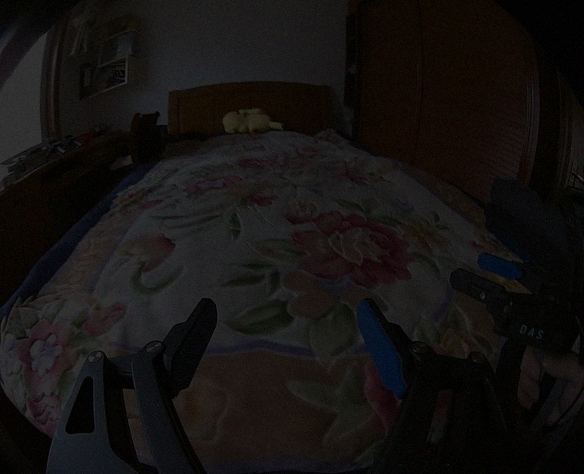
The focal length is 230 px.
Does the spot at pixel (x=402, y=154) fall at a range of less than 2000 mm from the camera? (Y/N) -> Y.
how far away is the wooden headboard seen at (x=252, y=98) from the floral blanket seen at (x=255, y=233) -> 1553 mm.
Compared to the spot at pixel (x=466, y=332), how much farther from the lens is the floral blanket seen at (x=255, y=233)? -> 218 mm.
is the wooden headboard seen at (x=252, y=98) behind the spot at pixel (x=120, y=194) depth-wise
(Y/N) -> Y.
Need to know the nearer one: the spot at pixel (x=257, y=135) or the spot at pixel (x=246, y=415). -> The spot at pixel (x=246, y=415).
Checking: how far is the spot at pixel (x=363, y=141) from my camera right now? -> 1450 mm.
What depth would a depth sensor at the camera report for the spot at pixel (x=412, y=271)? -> 336 mm.
